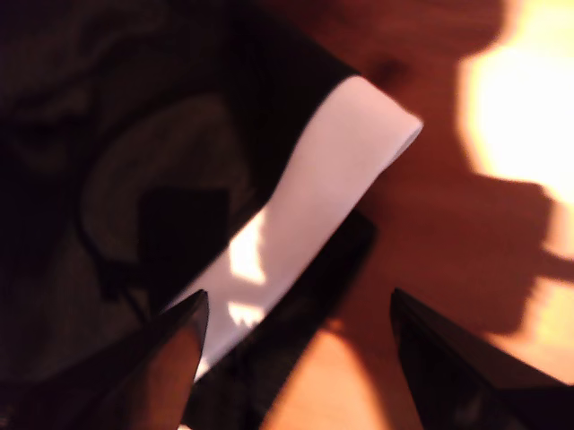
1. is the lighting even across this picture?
no, there are harsh bright patches on the right while the left side is very dark.
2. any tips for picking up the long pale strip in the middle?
pinch it gently across its narrow width and lift slowly in case it's attached to the dark stuff around it.
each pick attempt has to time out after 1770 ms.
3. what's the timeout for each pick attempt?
each pick attempt times out after 1770 ms.
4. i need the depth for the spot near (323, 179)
14.7 centimetres
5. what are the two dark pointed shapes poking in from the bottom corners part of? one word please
gripper
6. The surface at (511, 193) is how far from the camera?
14.4 centimetres
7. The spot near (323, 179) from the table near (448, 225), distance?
5.1 centimetres
